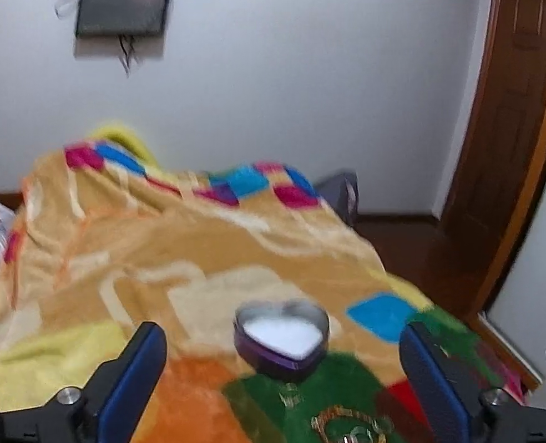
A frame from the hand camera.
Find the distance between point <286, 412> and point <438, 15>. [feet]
7.0 feet
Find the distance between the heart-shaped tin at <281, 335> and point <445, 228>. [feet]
7.1 feet
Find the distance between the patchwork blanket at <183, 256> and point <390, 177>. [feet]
5.9 feet
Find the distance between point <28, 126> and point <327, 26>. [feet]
4.9 feet
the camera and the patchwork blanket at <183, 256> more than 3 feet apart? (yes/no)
No
